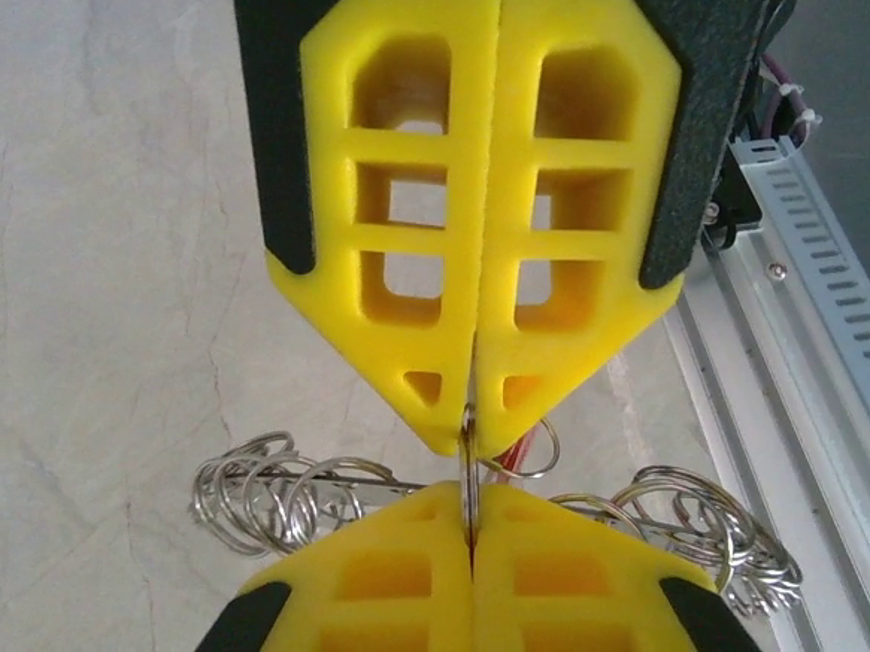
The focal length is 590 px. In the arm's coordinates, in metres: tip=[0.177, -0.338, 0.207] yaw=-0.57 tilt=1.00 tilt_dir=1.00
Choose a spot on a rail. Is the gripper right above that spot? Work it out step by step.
Rail: at (836, 308)
Where the gripper would land: (471, 601)
Error right in the image ≈ 0.209 m
Error up in the image ≈ 0.147 m
Image right, in the arm's axes = (cos(yaw), sin(yaw)) = (cos(-0.57), sin(-0.57)) = (0.842, -0.540)
Image up, in the arm's axes = (-sin(yaw), cos(yaw)) = (0.540, 0.842)
Move = error right × image right + error up × image up = 0.209 × (0.842, -0.540) + 0.147 × (0.540, 0.842) = (0.255, 0.011) m
Goal = tip + move = (0.177, -0.338) + (0.255, 0.011) = (0.432, -0.327) m
Length of the move = √(0.255² + 0.011²) = 0.255 m
Lined up (within 0.02 m)? 0.255 ≥ 0.02, so no
